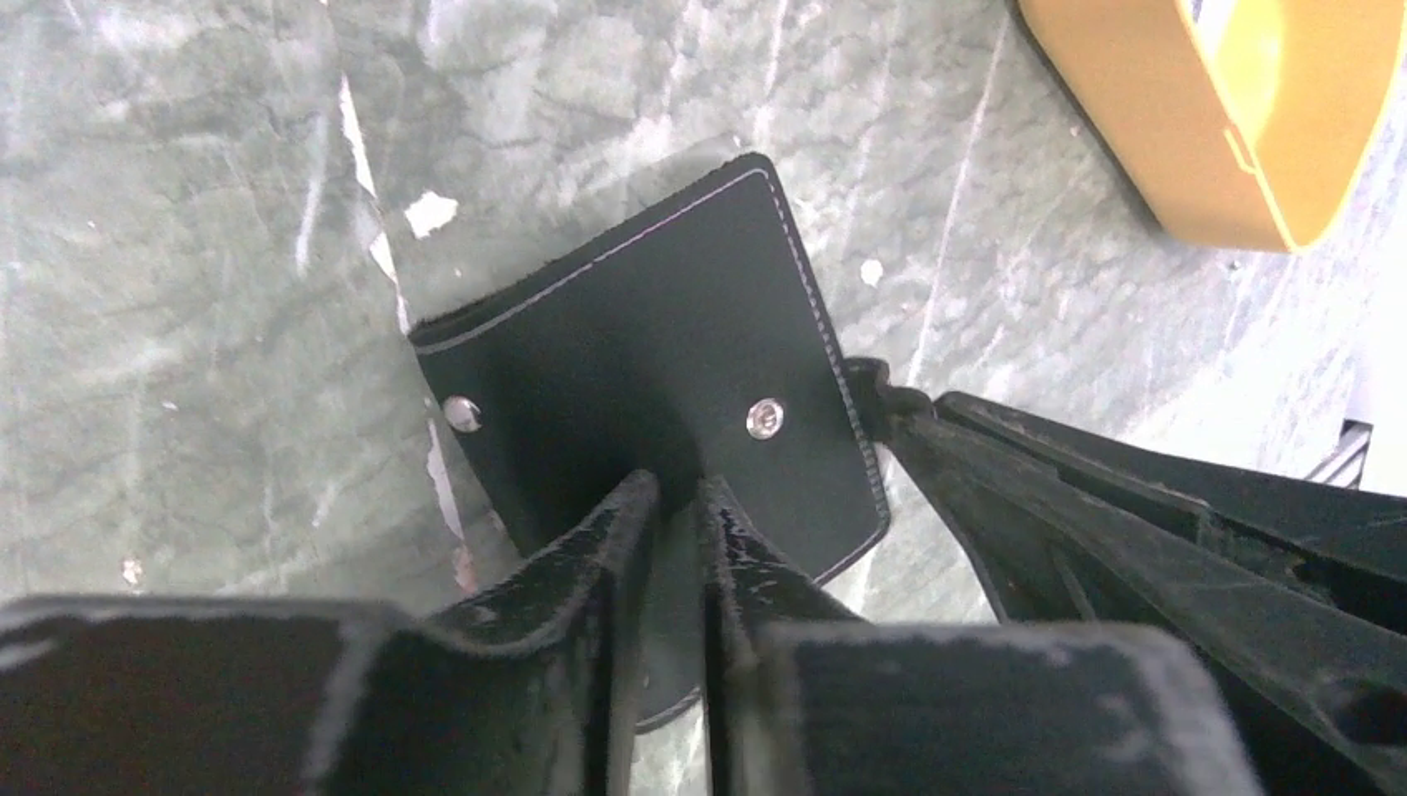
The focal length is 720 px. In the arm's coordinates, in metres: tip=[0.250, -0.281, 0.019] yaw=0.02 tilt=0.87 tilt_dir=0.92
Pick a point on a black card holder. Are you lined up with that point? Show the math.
Black card holder: pixel (664, 367)
Going straight down, the gripper lands at: (672, 486)
Offset right in the picture ≈ -0.002 m
Offset up in the picture ≈ 0.026 m
Picture right, in the arm's axes = (cos(yaw), sin(yaw)) = (cos(0.02), sin(0.02)) = (1.000, 0.020)
Picture up, in the arm's axes = (-sin(yaw), cos(yaw)) = (-0.020, 1.000)
Move = offset right × picture right + offset up × picture up = -0.002 × (1.000, 0.020) + 0.026 × (-0.020, 1.000) = (-0.003, 0.026) m
New position = tip + move = (0.250, -0.281) + (-0.003, 0.026) = (0.247, -0.255) m
Length of the move = √((-0.003)² + 0.026²) = 0.026 m
Lined up (within 0.02 m)? 0.026 ≥ 0.02, so no
